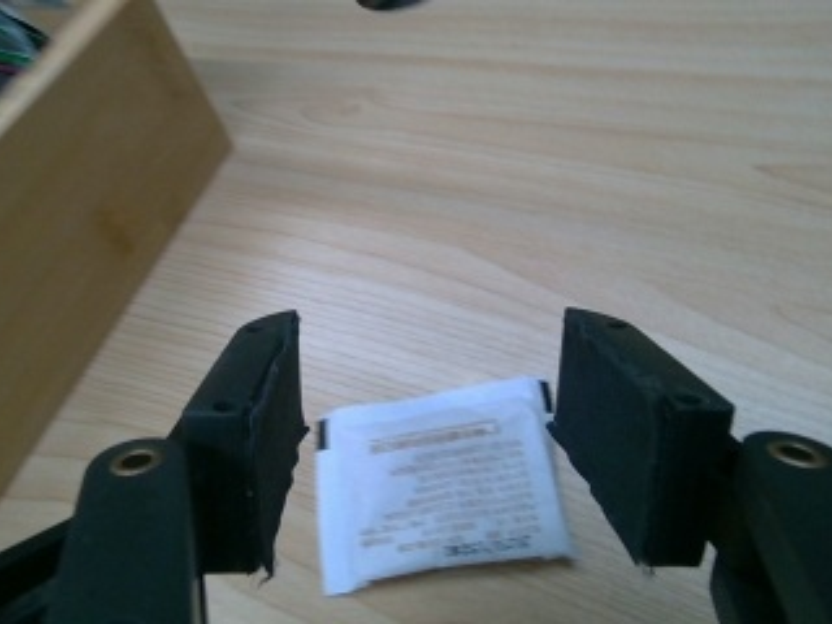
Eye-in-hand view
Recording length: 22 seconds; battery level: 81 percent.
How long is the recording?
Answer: 22 seconds
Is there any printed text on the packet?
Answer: Yes, the packet has lines of printed text on it.
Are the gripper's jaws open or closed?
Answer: Open
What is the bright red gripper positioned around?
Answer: The gripper is black, not red; it's around a white packet.
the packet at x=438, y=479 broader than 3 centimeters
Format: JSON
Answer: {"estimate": true}
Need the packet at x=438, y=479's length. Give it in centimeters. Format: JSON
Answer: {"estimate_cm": 6.5}
